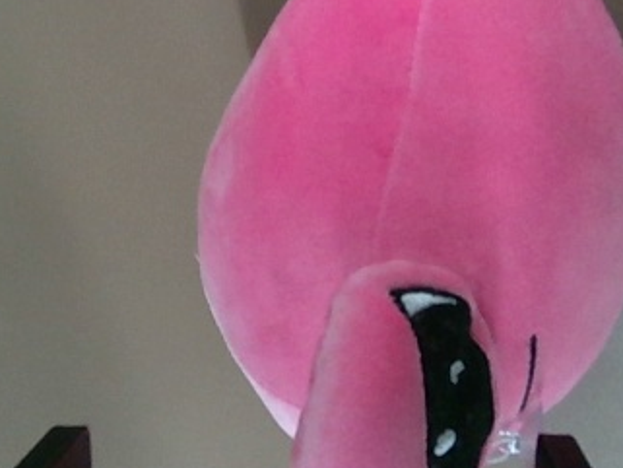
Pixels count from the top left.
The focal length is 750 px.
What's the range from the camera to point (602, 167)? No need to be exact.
7 inches

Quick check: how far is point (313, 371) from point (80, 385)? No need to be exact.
15 inches

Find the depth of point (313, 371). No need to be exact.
6 inches

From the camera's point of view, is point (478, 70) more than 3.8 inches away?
yes

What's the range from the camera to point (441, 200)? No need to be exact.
6 inches

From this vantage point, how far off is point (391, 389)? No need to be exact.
6 inches

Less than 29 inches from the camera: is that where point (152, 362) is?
yes

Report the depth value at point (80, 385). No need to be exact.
19 inches

